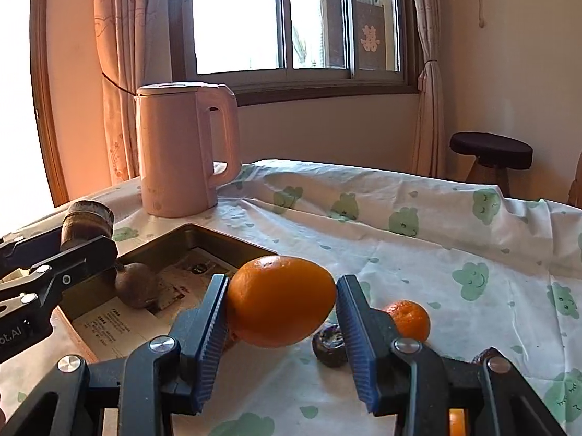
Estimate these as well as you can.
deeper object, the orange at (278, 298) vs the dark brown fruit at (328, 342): the dark brown fruit
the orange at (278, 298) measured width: 3.7 cm
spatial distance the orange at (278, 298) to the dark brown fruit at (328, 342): 16.3 cm
